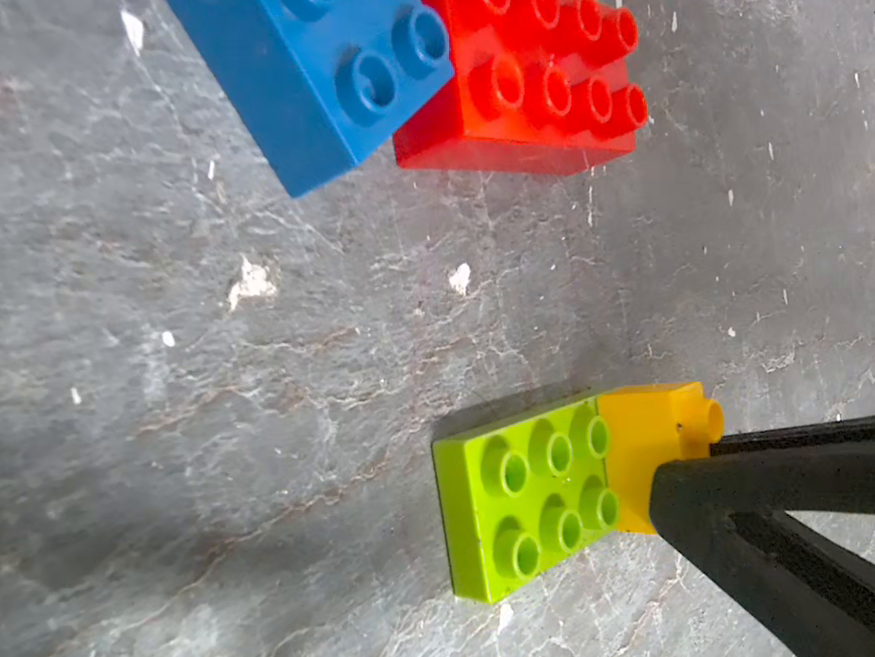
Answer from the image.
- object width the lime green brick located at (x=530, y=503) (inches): 1.2
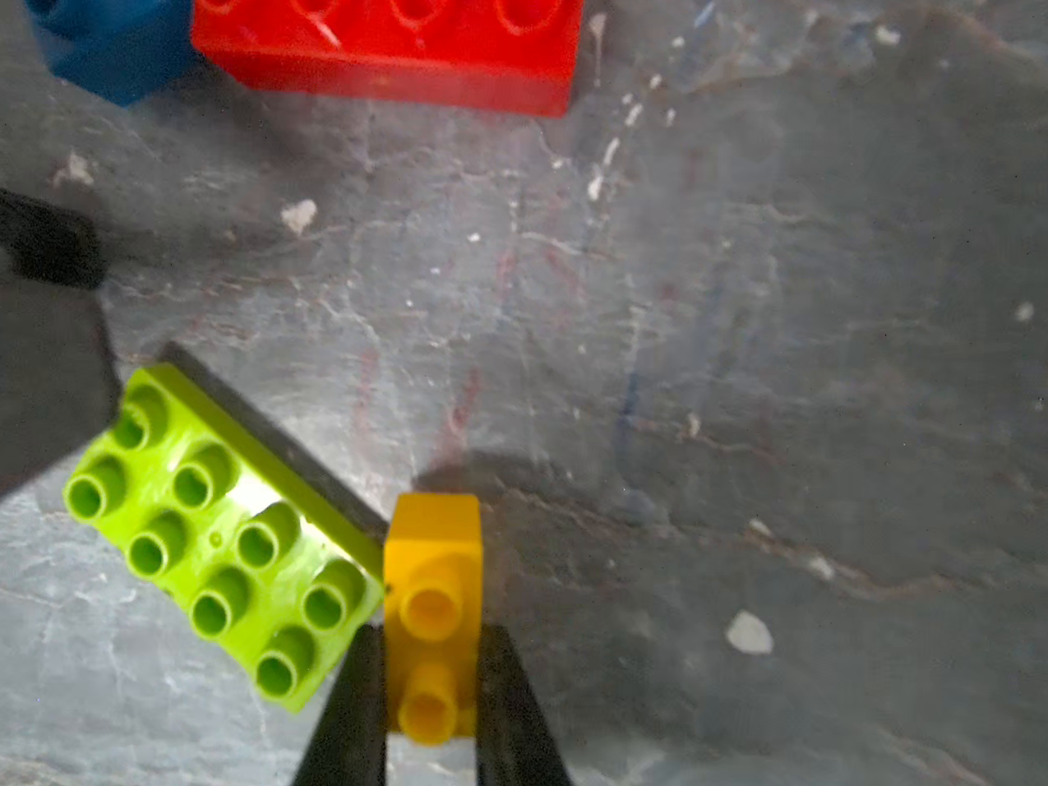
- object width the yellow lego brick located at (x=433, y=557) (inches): 0.6
